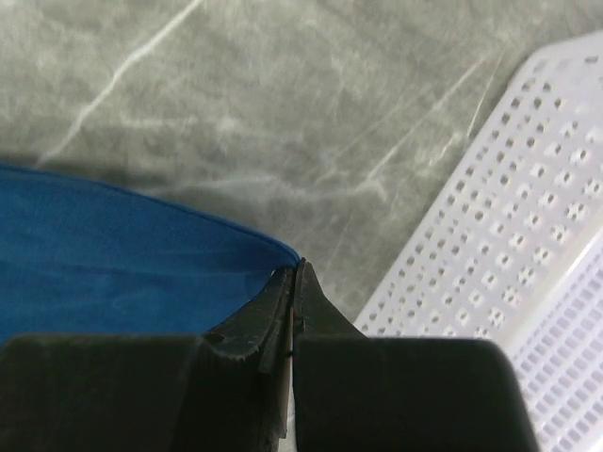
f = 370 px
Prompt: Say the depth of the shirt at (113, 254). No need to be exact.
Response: 17 centimetres.

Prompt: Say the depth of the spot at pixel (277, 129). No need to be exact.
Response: 17 centimetres.

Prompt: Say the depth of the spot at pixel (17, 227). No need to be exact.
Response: 16 centimetres.

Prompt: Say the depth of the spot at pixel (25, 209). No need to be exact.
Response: 15 centimetres.

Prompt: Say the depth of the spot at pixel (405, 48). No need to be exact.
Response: 18 centimetres.

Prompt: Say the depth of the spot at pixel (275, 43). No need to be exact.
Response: 15 centimetres.

